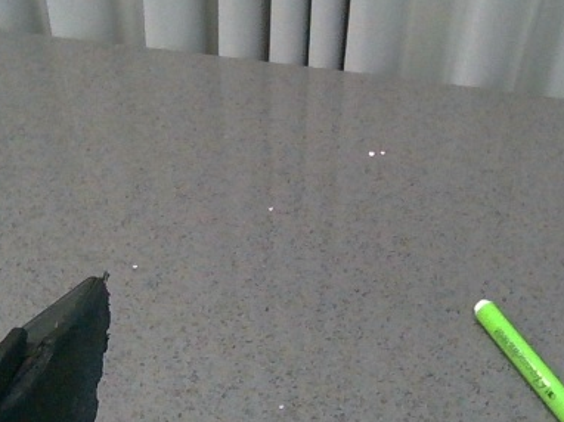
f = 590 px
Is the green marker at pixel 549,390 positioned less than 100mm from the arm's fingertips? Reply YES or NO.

NO

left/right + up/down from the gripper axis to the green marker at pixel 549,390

144mm to the right, 215mm down

